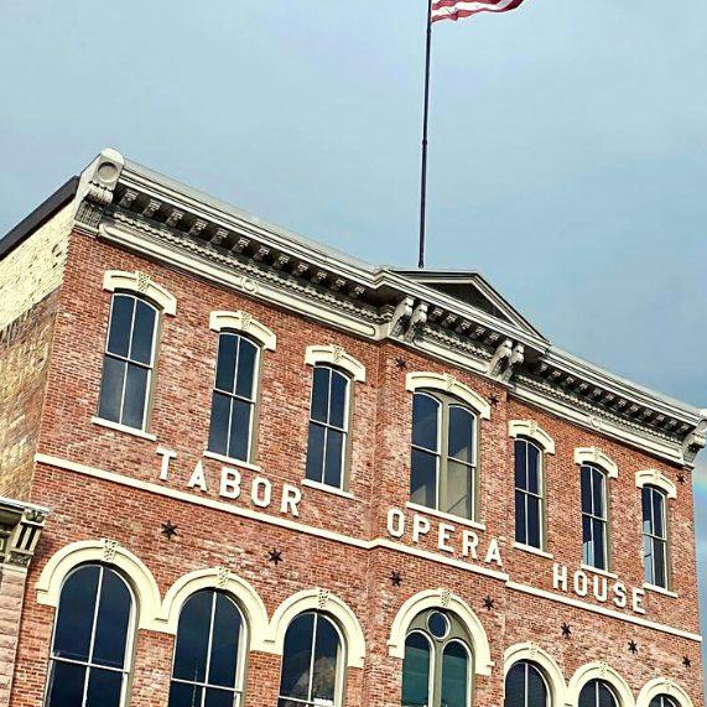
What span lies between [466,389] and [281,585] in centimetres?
654

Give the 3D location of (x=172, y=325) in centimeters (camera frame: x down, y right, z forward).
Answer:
(-48, -317, 2406)

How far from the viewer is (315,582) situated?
2400 cm

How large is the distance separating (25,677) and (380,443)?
8.39m

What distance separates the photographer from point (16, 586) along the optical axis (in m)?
20.6

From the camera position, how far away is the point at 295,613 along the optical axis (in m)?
23.5

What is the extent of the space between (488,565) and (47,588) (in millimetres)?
9404

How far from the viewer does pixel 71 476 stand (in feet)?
71.5

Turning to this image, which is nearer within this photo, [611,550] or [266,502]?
[266,502]

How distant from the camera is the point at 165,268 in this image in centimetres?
2431

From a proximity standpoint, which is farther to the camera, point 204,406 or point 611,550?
point 611,550

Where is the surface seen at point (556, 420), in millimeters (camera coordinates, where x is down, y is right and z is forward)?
(1509, 4592, 30118)

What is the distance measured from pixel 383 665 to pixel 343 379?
18.5 ft

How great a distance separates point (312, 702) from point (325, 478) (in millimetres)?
4216

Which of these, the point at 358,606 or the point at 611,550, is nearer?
the point at 358,606

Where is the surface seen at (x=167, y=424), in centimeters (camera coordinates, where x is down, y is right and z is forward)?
(122, -317, 2328)

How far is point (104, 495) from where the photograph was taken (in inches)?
868

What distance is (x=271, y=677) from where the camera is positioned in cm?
2268

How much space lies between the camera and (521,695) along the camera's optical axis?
26706mm

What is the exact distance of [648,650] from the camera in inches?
1162

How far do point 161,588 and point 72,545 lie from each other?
5.46 feet
